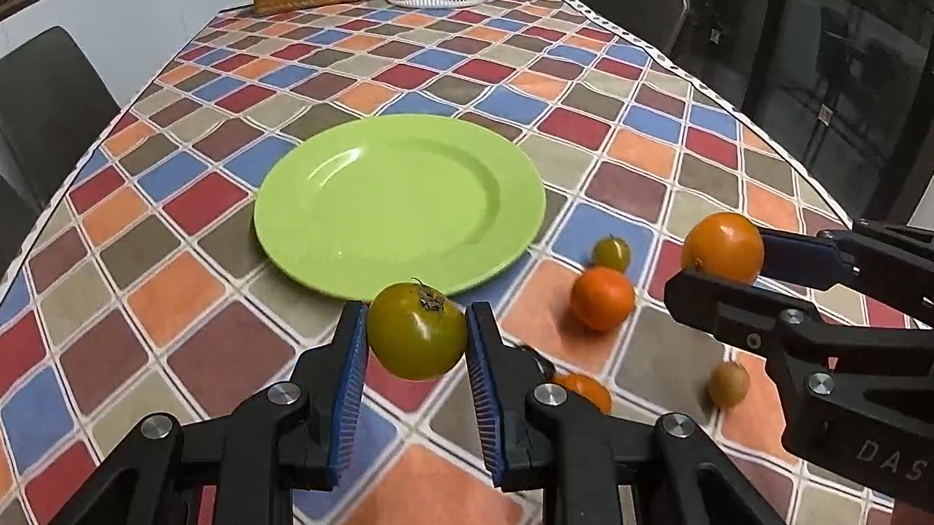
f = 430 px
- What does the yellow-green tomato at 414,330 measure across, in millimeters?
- 28 mm.
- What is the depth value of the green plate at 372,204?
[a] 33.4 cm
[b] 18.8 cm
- a
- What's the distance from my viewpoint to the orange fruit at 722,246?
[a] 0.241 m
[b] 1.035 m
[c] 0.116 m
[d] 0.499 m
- c
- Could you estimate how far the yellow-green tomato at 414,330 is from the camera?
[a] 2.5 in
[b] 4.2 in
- b
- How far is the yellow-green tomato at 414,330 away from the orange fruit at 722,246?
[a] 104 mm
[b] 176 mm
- a
